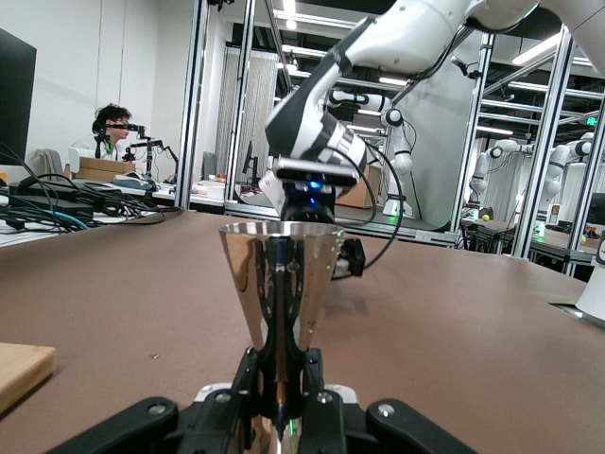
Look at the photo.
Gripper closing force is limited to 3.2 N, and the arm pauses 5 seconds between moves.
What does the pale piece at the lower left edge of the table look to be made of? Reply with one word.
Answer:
Wood
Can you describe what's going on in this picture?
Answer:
A gripper holds a shiny metal jigger above a brown tabletop, with a white robot arm reaching in from just behind it. Metal framing surrounds the workspace, and more white robot arms stand at other stations in the background. On the left, a person with dark hair sits near a desk covered in tangled cables.
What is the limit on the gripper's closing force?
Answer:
3.2 N
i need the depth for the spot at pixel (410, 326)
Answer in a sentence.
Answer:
The range from the camera to the spot at pixel (410, 326) is 463 millimeters.
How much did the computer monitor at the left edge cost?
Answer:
The photo doesn't show what the monitor cost, so I can't tell.
